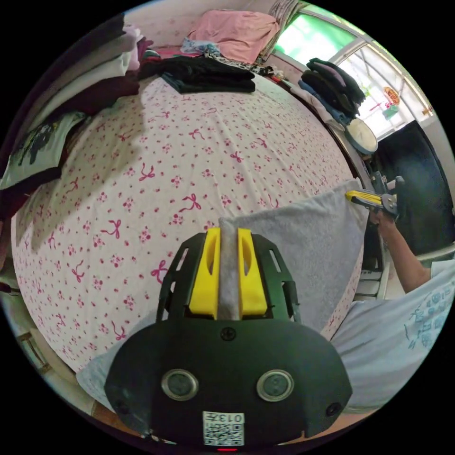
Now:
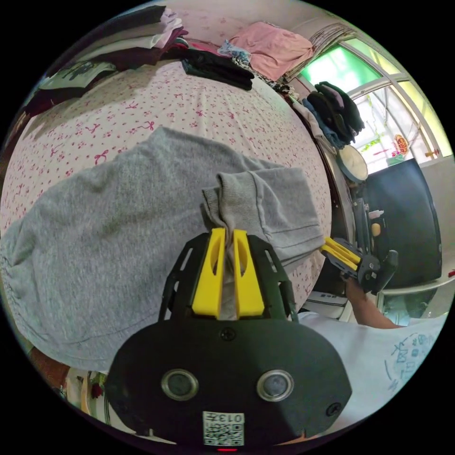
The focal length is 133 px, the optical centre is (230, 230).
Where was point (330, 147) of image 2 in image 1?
[339, 126]
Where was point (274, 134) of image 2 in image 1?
[301, 145]
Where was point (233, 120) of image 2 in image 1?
[267, 149]
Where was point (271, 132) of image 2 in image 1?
[298, 144]
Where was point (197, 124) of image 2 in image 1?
[243, 177]
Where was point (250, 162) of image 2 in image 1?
[311, 212]
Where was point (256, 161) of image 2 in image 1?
[312, 204]
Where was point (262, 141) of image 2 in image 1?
[299, 163]
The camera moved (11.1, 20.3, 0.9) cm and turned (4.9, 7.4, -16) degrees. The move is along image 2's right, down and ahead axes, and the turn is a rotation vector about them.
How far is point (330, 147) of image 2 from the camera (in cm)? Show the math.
In image 1: (339, 126)
Lens distortion: too large to triangulate
Estimated depth ≈ 81.2 cm
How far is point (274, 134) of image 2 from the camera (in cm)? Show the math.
In image 1: (301, 145)
Lens distortion: too large to triangulate
Estimated depth ≈ 47.7 cm
